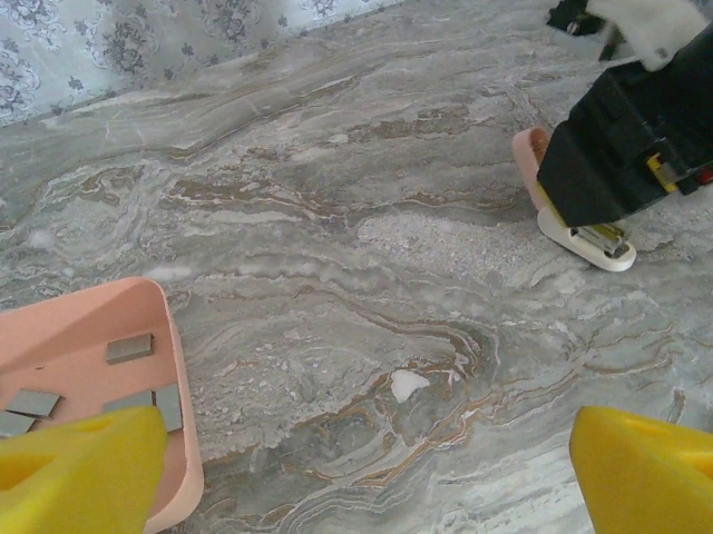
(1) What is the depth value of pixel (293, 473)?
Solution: about 222 millimetres
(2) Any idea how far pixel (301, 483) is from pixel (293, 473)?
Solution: about 6 millimetres
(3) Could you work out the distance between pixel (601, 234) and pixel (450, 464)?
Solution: about 183 millimetres
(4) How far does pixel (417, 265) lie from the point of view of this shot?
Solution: about 302 millimetres
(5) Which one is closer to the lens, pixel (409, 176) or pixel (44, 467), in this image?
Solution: pixel (44, 467)
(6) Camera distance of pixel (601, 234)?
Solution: about 293 millimetres
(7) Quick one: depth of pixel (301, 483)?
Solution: about 219 millimetres
